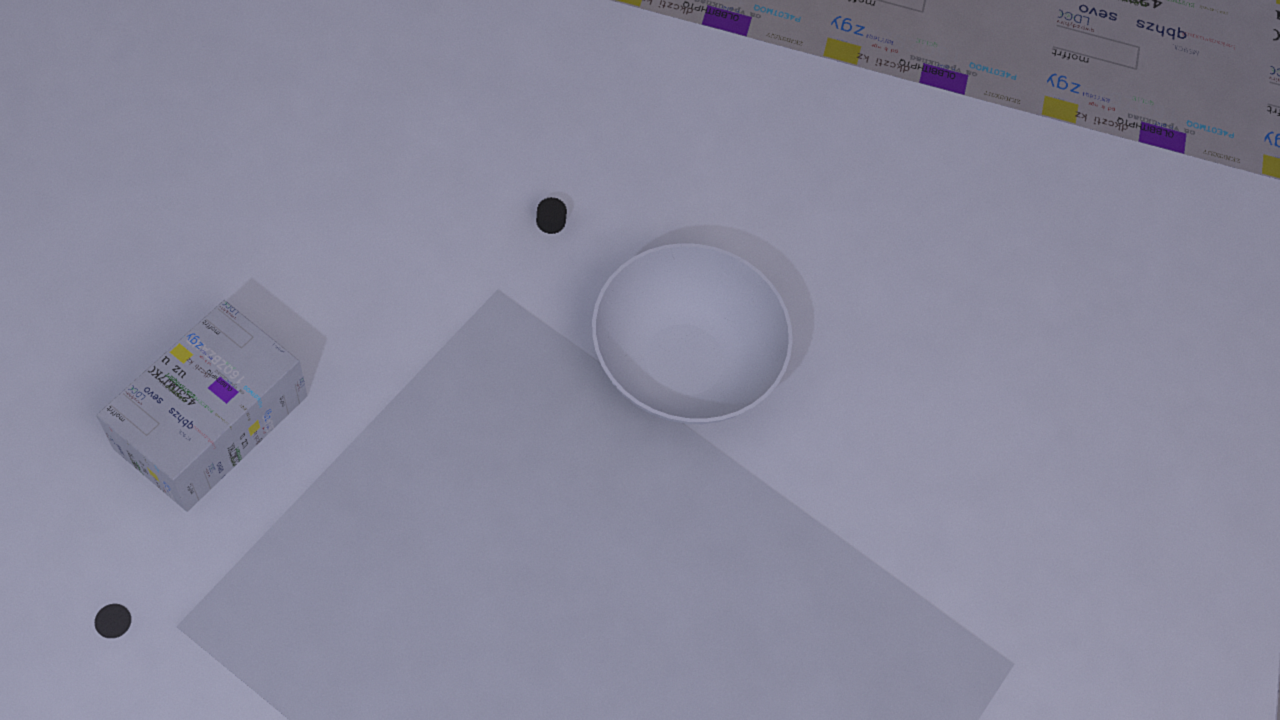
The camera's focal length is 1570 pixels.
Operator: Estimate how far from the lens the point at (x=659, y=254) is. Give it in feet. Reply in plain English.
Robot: Somewhere near 4 feet.
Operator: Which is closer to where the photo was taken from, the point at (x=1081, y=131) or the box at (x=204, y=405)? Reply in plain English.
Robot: the box at (x=204, y=405)
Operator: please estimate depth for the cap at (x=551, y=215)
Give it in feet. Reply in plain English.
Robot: Around 4 feet.
